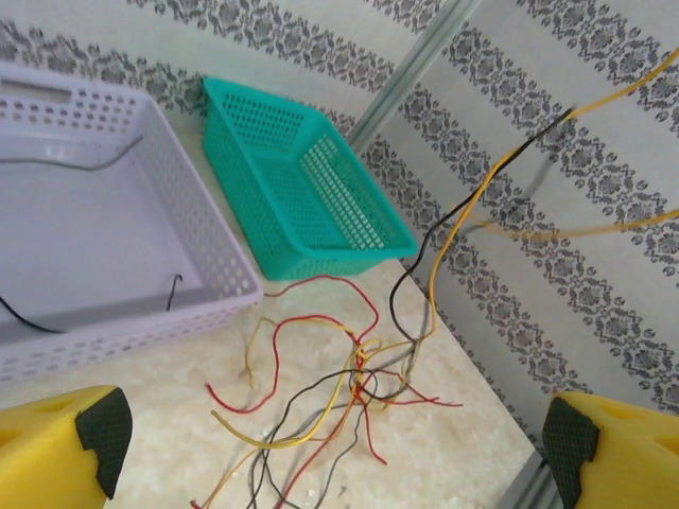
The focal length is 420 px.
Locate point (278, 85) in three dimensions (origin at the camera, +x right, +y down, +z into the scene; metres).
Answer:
(-0.093, -0.296, 0.714)

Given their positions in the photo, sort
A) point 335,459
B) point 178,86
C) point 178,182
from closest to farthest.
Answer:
point 335,459 < point 178,182 < point 178,86

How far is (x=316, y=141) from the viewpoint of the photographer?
79.0cm

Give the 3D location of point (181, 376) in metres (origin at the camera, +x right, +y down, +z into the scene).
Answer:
(-0.149, 0.118, 0.412)

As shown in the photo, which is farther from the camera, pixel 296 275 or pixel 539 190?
pixel 539 190

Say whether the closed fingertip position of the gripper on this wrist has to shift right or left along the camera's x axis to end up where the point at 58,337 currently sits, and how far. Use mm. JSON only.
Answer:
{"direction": "left", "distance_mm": 194}

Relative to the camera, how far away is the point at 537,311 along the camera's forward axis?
72.8 cm

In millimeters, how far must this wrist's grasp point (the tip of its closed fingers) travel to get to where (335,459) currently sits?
400

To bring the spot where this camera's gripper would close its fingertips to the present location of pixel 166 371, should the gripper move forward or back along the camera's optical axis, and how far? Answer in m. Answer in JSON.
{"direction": "forward", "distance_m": 0.312}

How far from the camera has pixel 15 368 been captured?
30.0 centimetres

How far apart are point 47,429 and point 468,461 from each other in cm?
60.0

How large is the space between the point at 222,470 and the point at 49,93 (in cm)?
45.2

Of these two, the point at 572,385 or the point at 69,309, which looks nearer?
the point at 69,309

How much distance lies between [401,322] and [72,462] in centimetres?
63.7

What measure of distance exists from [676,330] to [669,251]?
0.12 m

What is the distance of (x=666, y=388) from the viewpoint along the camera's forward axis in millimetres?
616

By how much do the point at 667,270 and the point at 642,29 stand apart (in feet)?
1.16

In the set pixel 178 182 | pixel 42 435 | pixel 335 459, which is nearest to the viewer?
pixel 42 435

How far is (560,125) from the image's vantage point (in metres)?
0.68

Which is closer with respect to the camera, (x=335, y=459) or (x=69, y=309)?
(x=69, y=309)

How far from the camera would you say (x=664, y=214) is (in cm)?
60.1

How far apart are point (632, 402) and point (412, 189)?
0.53 meters

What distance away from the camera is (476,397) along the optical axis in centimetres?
67.4

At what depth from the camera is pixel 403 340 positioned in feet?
2.15

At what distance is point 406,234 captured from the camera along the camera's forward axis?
664 millimetres

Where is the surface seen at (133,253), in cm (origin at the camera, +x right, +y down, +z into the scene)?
(-22.4, -0.5, 46.8)

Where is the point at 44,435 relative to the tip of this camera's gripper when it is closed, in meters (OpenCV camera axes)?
(-0.049, -0.004, -0.024)
